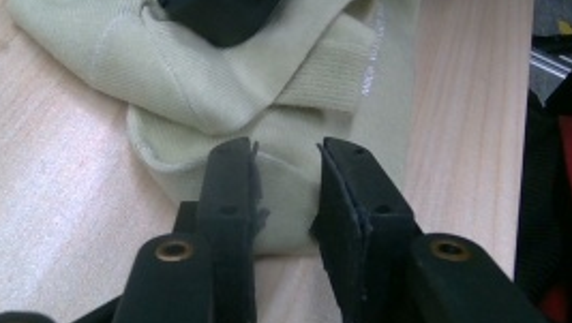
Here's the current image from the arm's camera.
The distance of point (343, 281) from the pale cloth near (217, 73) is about 0.049 m.
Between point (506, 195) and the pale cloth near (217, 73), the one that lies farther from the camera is point (506, 195).
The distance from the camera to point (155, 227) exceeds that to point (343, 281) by 0.023 m.
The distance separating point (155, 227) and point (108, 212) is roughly 0.012 m.
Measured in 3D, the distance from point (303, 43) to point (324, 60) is 0.006 m.
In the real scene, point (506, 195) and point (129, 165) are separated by 0.110 m, point to point.
